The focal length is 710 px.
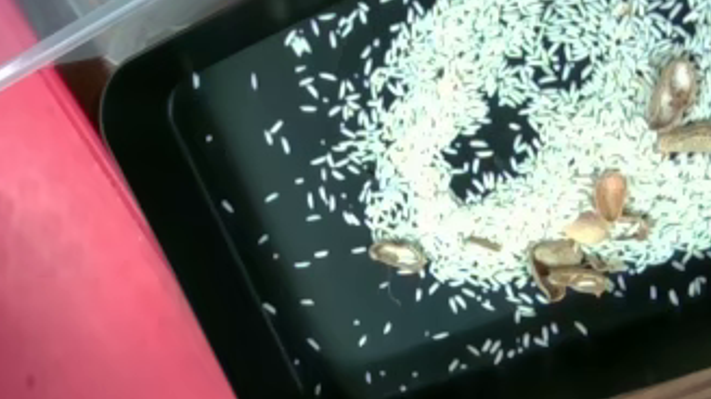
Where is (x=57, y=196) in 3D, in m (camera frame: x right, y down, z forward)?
(-0.136, -0.001, 0.323)

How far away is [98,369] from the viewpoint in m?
0.339

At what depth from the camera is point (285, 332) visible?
12.53 inches

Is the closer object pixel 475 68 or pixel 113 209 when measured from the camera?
pixel 475 68

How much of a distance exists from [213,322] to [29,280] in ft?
0.348

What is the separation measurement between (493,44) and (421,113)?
0.038 m

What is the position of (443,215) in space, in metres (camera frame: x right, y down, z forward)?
(0.036, 0.007, 0.292)

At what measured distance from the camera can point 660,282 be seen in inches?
11.17

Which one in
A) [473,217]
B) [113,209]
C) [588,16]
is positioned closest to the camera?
[588,16]

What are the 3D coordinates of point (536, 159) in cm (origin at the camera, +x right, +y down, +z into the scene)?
(7.2, -1.6, 28.1)

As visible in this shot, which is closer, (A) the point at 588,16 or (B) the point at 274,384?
(A) the point at 588,16

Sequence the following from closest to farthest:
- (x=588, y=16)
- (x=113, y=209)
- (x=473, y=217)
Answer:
(x=588, y=16)
(x=473, y=217)
(x=113, y=209)

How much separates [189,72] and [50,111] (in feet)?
0.228

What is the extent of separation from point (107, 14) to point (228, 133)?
0.108 metres

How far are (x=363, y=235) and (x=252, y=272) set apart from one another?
0.054 metres

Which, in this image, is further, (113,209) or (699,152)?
(113,209)

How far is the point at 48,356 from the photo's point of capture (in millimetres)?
343

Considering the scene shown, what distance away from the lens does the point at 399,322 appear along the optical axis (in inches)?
12.10

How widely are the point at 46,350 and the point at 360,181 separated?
18.1 cm

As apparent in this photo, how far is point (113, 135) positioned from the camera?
0.274 meters

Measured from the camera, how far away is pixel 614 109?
10.68 inches

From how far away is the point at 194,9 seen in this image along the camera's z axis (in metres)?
0.259

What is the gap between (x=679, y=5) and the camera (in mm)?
261
